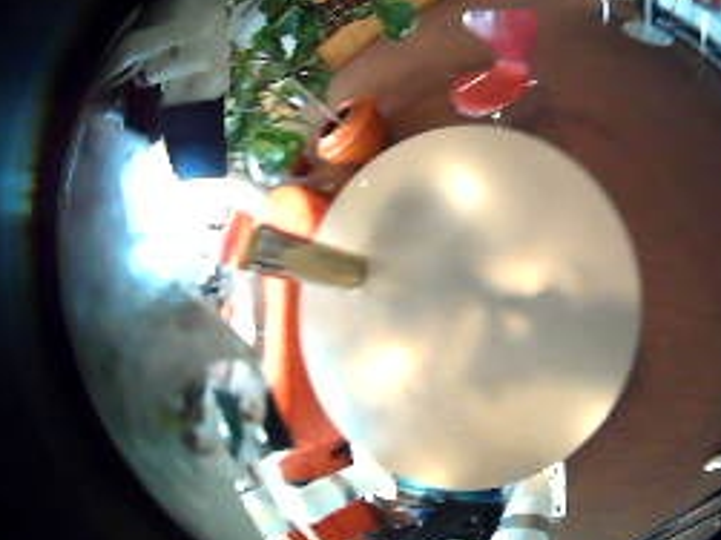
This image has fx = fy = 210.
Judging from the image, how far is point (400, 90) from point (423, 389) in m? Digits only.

2.91

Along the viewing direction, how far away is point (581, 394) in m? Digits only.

0.19

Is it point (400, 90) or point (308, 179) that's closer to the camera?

point (400, 90)

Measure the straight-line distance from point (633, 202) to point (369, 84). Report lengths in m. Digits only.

3.74

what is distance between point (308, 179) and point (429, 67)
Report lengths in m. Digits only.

2.08

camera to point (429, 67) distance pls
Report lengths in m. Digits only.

1.83

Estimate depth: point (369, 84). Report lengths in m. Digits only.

2.74

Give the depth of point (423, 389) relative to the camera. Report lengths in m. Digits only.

0.41

